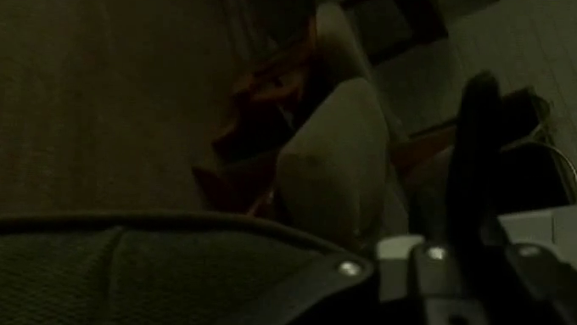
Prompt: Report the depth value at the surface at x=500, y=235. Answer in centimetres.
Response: It's roughly 13.7 centimetres from the lens.

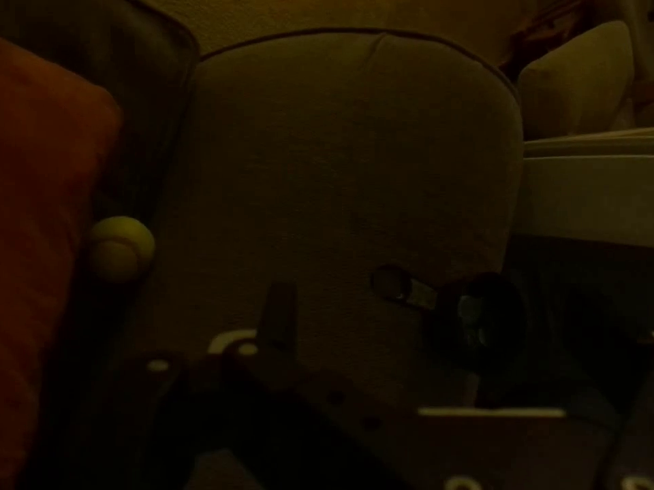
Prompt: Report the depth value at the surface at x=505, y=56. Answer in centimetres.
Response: It's roughly 168.4 centimetres from the lens.

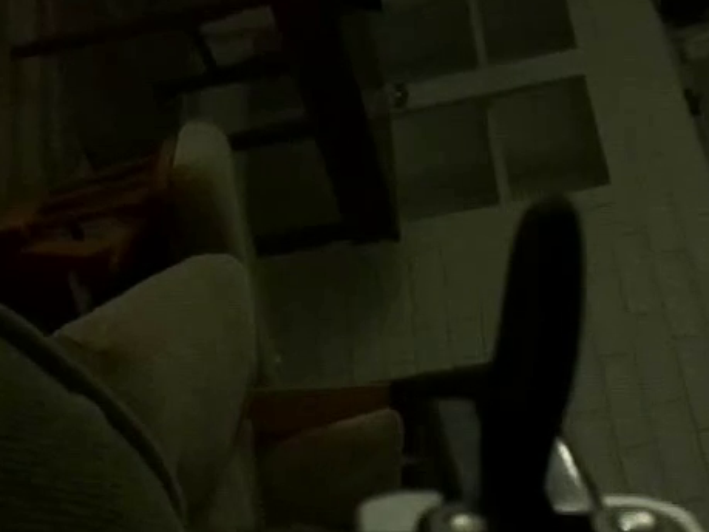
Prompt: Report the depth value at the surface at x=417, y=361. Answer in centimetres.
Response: It's roughly 215.4 centimetres from the lens.

